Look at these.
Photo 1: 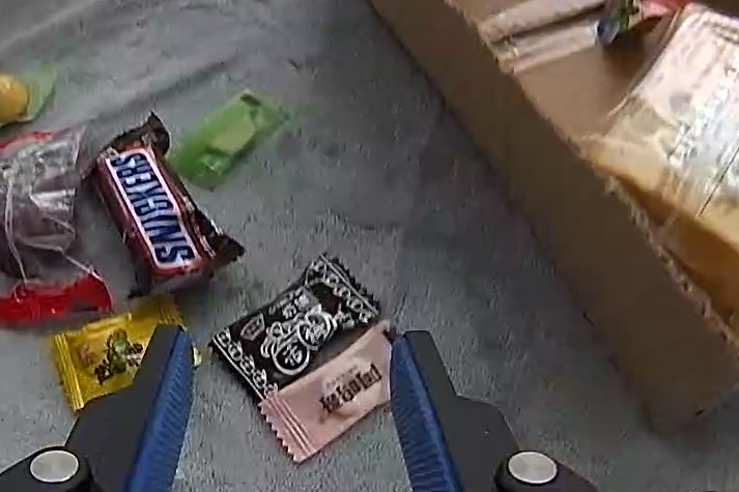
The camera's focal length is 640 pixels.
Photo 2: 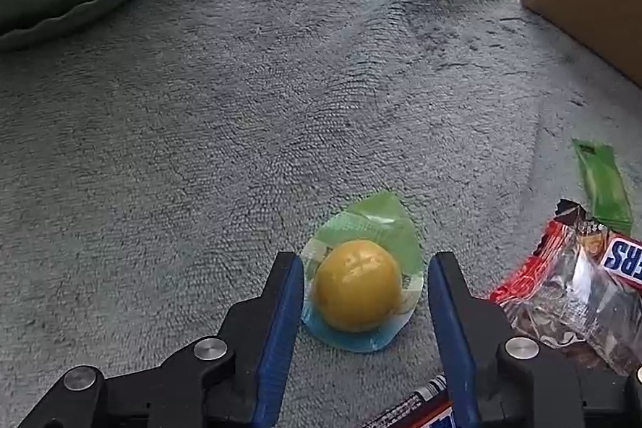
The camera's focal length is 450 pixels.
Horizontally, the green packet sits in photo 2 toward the right.
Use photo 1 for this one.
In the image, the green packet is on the left.
